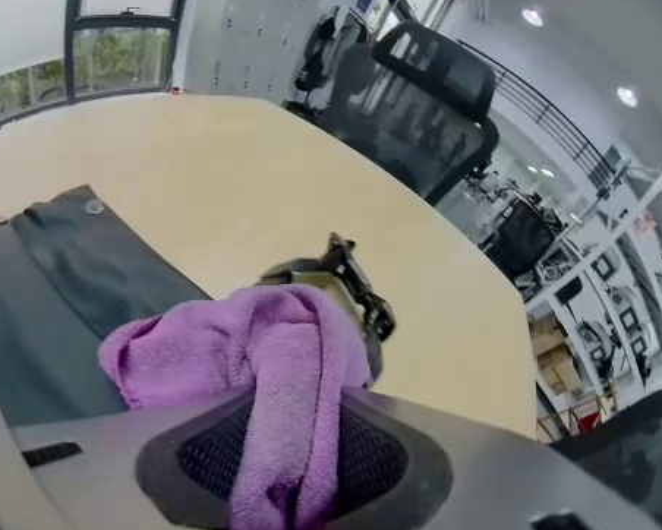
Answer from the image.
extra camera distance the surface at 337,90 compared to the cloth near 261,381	504 mm
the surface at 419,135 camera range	591 mm
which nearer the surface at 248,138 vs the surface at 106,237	the surface at 106,237
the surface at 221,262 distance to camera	176 mm
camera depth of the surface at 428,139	590 mm
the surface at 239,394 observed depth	84 mm
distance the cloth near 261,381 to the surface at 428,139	725 mm
